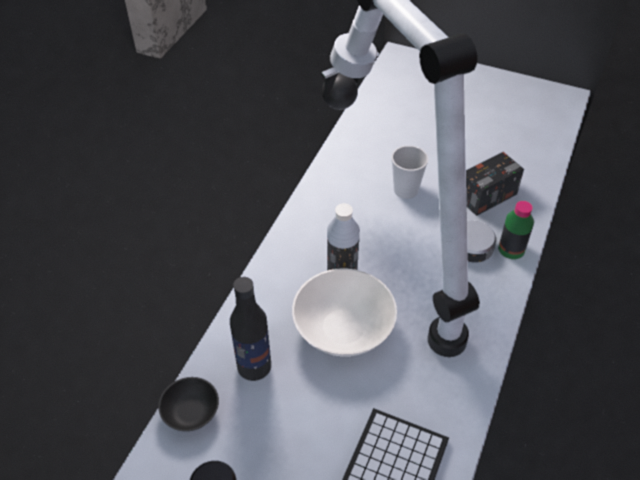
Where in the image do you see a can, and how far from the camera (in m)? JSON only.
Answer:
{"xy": [480, 241], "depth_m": 1.430}

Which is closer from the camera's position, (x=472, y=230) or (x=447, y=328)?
(x=447, y=328)

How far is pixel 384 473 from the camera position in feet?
3.77

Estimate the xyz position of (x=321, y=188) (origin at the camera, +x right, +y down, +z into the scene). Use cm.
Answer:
(0.3, -10.8, 157.4)

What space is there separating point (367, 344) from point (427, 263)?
22.9 centimetres

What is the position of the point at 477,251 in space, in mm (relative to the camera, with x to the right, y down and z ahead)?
(298, 22, 1415)

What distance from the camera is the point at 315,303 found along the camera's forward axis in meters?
1.36

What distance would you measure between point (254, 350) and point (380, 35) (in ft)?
6.88

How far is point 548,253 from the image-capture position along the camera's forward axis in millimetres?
2266

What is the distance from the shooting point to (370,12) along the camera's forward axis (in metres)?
1.20

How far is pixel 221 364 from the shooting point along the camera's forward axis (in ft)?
4.25

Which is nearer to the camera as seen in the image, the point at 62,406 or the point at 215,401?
the point at 215,401

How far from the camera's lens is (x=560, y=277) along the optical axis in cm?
220.6

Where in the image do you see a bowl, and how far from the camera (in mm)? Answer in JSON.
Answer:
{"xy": [188, 404], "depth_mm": 1241}

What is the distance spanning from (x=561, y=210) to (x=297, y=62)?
1.16 meters

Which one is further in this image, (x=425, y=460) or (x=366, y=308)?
(x=366, y=308)

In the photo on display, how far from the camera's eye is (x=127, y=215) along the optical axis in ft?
7.79

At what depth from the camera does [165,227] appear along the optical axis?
2341 mm

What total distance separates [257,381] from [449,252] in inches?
15.59
